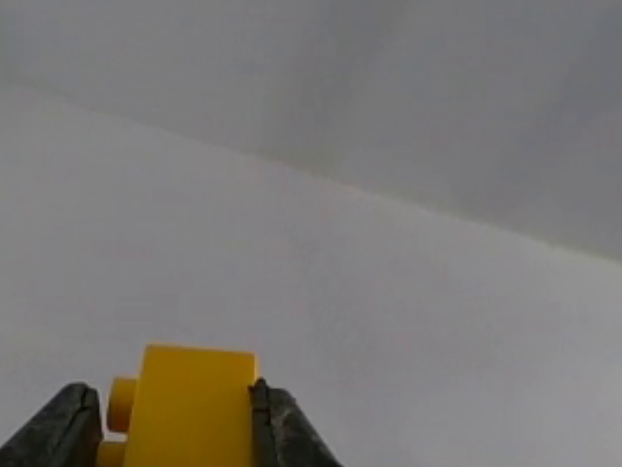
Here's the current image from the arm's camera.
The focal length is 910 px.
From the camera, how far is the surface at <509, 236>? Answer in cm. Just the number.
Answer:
95.2
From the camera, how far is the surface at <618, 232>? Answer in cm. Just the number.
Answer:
89.9
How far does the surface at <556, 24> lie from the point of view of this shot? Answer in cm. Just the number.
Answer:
66.5
